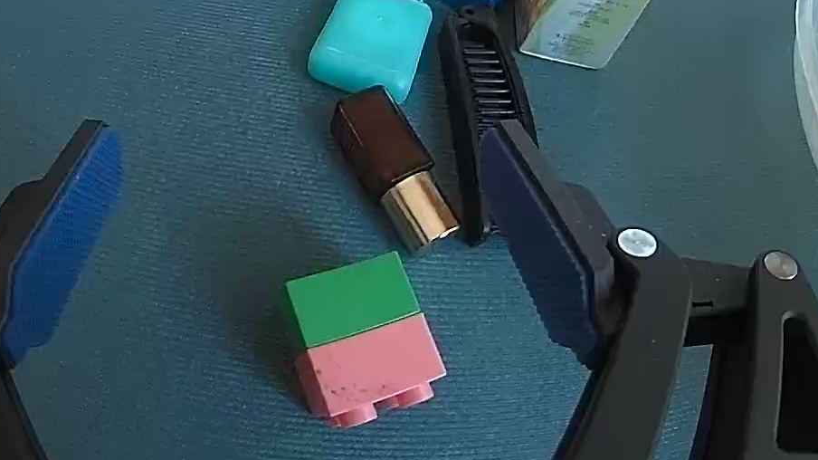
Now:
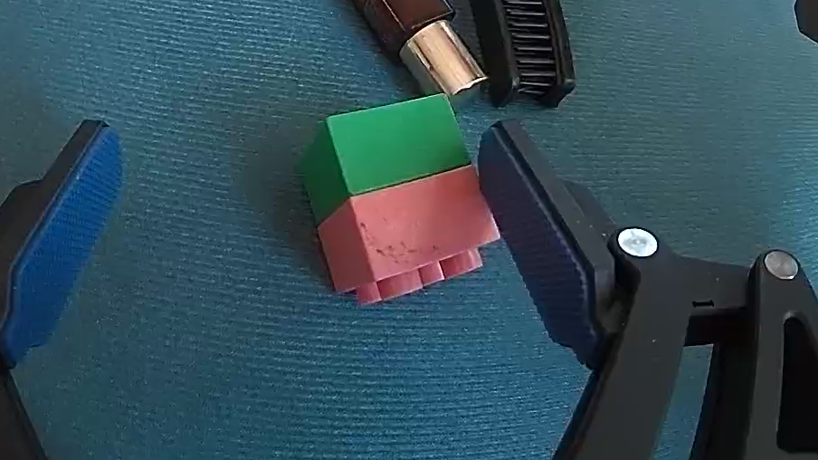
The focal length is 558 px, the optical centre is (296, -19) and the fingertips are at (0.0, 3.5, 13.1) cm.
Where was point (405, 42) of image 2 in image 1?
[386, 190]
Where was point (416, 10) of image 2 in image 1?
[397, 162]
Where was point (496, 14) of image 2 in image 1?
[474, 158]
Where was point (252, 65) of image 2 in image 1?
[243, 207]
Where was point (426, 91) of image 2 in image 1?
[401, 239]
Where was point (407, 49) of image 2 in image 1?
[388, 196]
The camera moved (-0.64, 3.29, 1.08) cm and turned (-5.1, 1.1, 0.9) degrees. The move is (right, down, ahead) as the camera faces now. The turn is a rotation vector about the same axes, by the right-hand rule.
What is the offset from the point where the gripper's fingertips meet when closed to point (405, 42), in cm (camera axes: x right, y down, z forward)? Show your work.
Match in image 1: (386, 190)
Lens distortion: too large to triangulate
Estimated depth ~ 16.0 cm
Right of the camera = (x - centre x) * depth / focal length = (405 - 296) * 16.0 / 558 = 3.1 cm
Down from the camera = (y - centre y) * depth / focal length = (42 - (-19)) * 16.0 / 558 = 1.7 cm
Offset = (right, down, depth) - fingertips = (3.1, 1.7, 16.0) - (0.0, 3.5, 13.1) = (3.1, -1.8, 2.9) cm
If I closed now, would that point be between the fingertips? no
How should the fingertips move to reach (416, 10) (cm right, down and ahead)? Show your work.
Match in image 1: (397, 162)
Lens distortion: too large to triangulate
Estimated depth ~ 16.2 cm
Right of the camera = (x - centre x) * depth / focal length = (416 - 296) * 16.2 / 558 = 3.5 cm
Down from the camera = (y - centre y) * depth / focal length = (10 - (-19)) * 16.2 / 558 = 0.8 cm
Offset = (right, down, depth) - fingertips = (3.5, 0.8, 16.2) - (0.0, 3.5, 13.1) = (3.5, -2.7, 3.1) cm
If I closed now, would that point be between the fingertips? no
